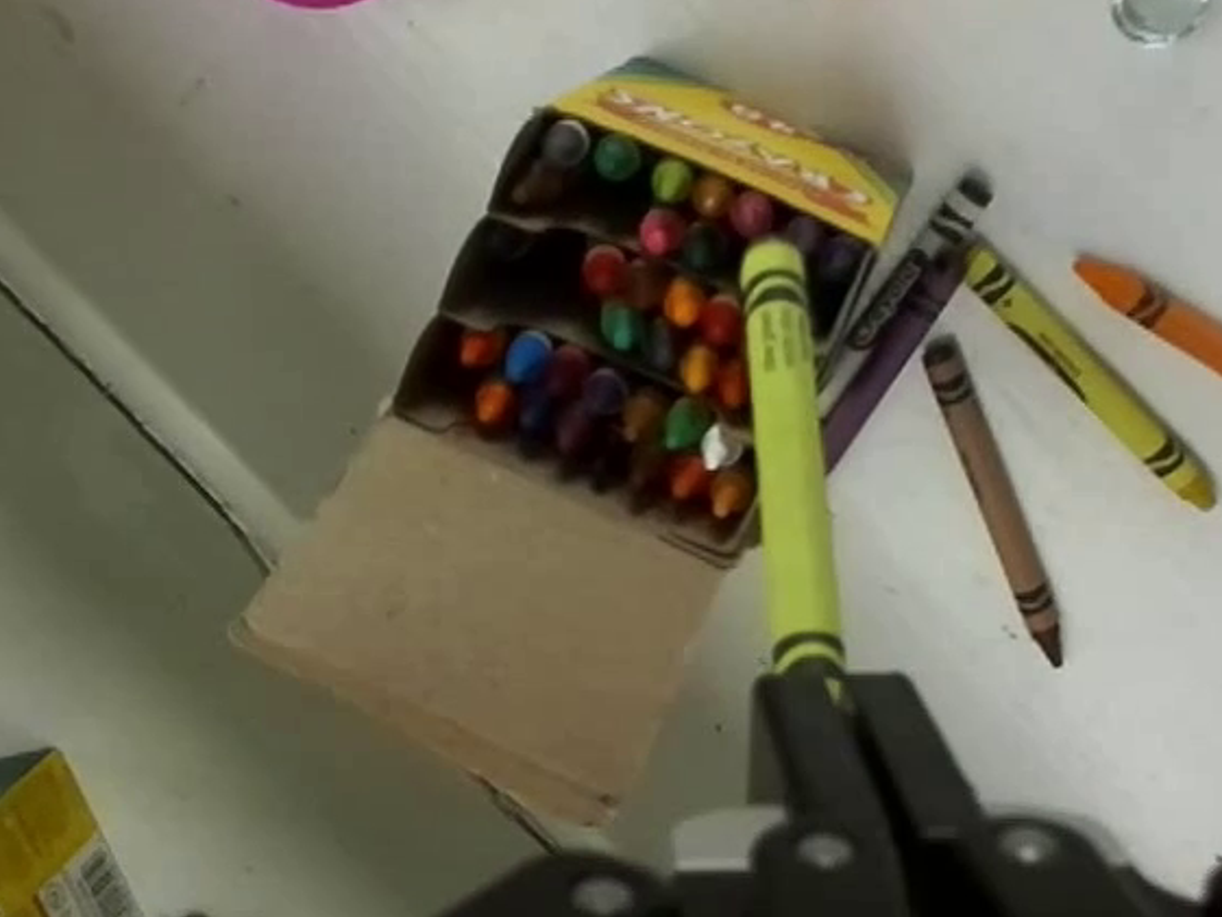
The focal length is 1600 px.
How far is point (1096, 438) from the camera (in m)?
0.40
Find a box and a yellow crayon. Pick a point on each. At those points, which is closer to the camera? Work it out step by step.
Box: pixel (482, 600), depth: about 28.4 cm
Yellow crayon: pixel (994, 279), depth: about 38.1 cm
Depths: 28.4 < 38.1
Answer: box
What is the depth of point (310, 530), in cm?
28.5
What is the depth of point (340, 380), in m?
0.44
